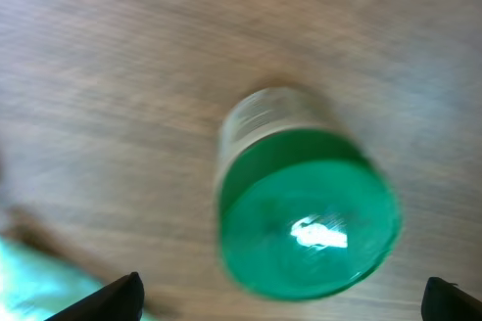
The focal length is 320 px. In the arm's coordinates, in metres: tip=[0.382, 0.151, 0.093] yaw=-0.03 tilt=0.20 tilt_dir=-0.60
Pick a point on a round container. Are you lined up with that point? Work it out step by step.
Round container: pixel (310, 214)
Where the gripper would land: (272, 247)
Error right in the image ≈ 0.013 m
Error up in the image ≈ 0.012 m
Image right, in the arm's axes = (cos(yaw), sin(yaw)) = (cos(-0.03), sin(-0.03)) = (1.000, -0.030)
Image up, in the arm's axes = (-sin(yaw), cos(yaw)) = (0.030, 1.000)
Move = error right × image right + error up × image up = 0.013 × (1.000, -0.030) + 0.012 × (0.030, 1.000) = (0.013, 0.012) m
New position = tip + move = (0.382, 0.151) + (0.013, 0.012) = (0.395, 0.163) m
Length of the move = √(0.013² + 0.012²) = 0.018 m
Lined up (within 0.02 m)? 0.018 < 0.02, so yes
